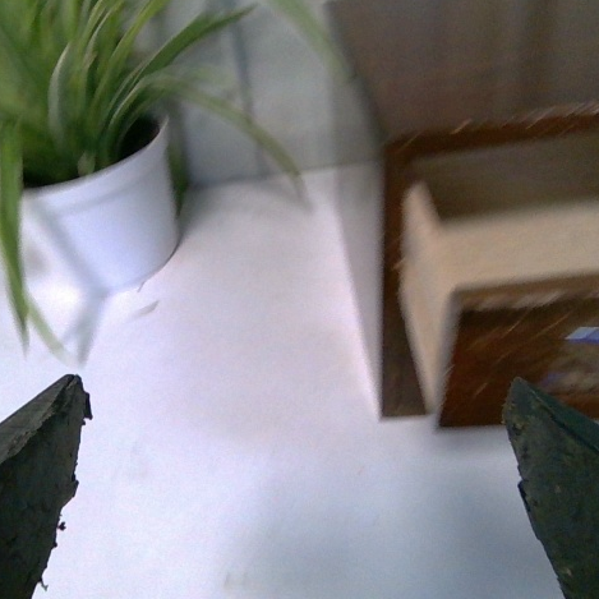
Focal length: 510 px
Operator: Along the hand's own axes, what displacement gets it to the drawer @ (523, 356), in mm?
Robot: Right 97mm, then down 48mm, then forward 77mm.
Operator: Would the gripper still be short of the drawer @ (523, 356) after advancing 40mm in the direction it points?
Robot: Yep.
